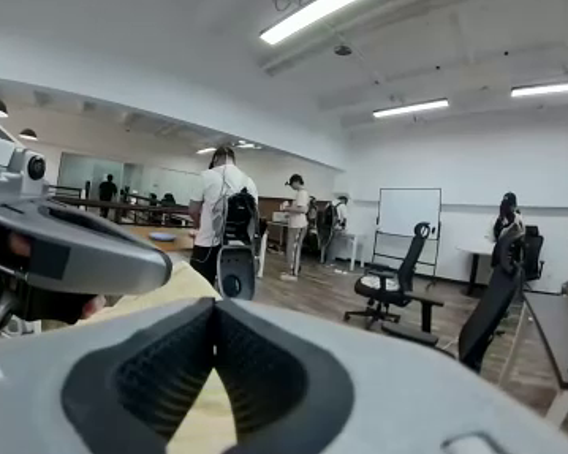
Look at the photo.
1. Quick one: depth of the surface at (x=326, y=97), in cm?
491.4 cm
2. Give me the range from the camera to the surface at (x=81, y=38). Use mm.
1666 mm
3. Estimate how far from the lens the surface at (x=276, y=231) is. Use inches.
269.0 in
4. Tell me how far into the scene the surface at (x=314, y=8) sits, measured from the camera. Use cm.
166.3 cm
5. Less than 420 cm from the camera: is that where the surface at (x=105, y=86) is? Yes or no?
yes
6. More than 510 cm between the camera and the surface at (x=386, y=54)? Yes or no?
no
